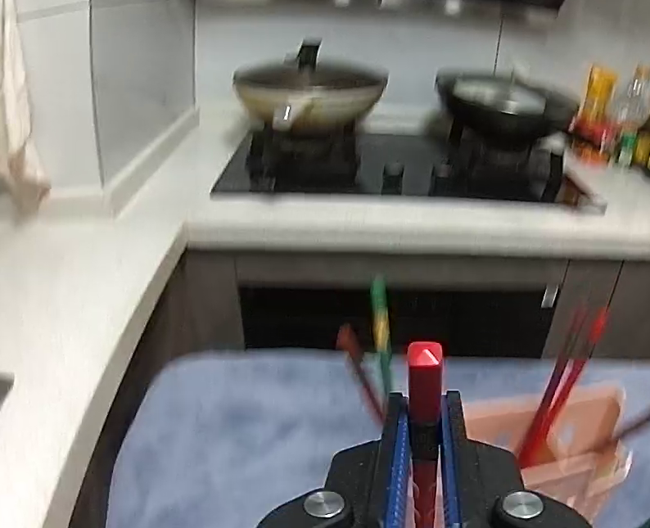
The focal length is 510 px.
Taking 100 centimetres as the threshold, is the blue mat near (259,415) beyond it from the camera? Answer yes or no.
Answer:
no
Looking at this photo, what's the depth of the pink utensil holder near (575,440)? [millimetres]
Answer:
360
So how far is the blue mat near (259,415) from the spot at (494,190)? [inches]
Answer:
26.1
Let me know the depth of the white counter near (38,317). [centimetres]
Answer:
58.1
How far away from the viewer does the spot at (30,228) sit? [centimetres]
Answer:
78.9
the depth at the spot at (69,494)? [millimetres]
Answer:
392
